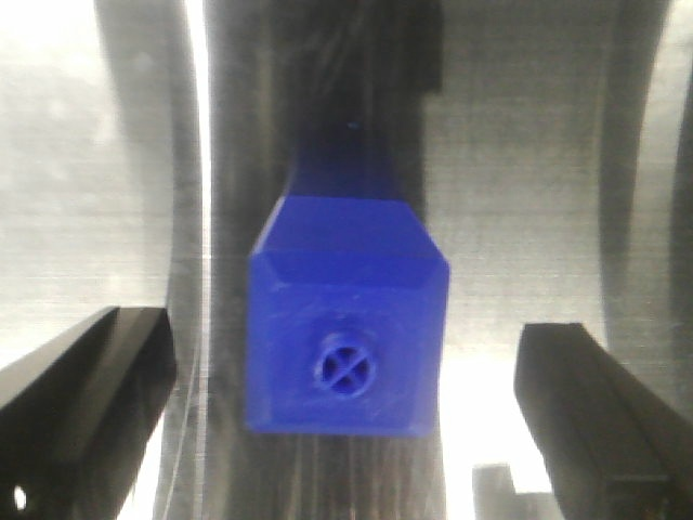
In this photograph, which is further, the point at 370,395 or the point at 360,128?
the point at 360,128

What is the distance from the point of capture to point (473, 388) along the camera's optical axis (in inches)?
7.73

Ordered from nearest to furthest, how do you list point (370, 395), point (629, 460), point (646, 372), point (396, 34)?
point (629, 460)
point (370, 395)
point (396, 34)
point (646, 372)

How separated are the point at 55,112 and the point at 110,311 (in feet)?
0.320

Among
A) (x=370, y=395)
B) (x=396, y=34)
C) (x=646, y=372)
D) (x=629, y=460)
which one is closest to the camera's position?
(x=629, y=460)

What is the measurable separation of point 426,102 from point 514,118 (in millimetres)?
29

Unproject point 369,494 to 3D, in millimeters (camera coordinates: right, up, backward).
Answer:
(15, -100, -209)

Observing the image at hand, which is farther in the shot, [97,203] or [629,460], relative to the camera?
[97,203]

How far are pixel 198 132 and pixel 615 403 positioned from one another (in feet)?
0.463

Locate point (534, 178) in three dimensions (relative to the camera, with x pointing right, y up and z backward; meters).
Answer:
(0.067, 0.019, -0.179)

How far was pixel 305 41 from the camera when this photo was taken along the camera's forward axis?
170 mm

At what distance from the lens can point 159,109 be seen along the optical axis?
0.579ft

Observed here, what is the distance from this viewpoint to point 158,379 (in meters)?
0.107

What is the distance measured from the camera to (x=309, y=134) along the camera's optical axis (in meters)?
0.178

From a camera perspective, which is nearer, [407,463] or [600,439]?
[600,439]

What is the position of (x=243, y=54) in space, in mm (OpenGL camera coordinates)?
(-28, 57, -170)

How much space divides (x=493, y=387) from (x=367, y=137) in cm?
10.1

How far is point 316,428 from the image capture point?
0.118m

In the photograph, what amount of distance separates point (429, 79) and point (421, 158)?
0.082 feet

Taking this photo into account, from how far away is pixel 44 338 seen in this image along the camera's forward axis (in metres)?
0.196

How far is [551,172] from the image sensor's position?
0.587 ft

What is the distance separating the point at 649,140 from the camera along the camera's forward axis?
6.97 inches

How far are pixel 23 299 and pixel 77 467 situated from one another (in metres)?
0.140
